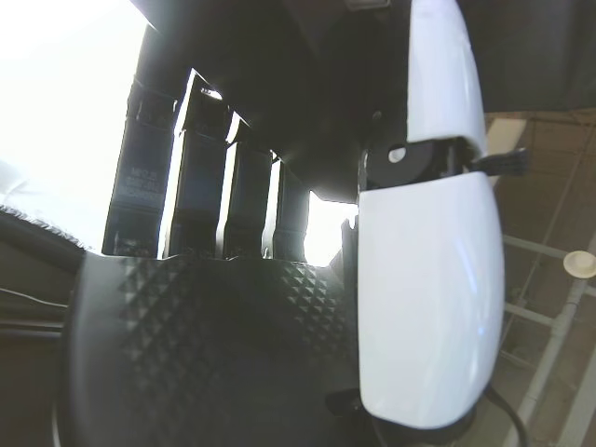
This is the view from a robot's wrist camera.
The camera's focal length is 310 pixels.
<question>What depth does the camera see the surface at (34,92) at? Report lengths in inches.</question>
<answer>The camera is 11.9 inches from the surface at (34,92).</answer>
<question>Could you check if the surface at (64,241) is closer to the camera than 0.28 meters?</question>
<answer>No.</answer>
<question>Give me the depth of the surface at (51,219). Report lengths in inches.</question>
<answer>Maybe 14.5 inches.</answer>
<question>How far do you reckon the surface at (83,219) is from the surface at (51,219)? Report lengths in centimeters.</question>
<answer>Estimated: 3.3 centimeters.</answer>
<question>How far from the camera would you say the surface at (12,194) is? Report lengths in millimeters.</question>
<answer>Close to 333 millimeters.</answer>
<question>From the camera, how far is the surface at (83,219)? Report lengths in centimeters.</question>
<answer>Roughly 38.7 centimeters from the viewpoint.</answer>
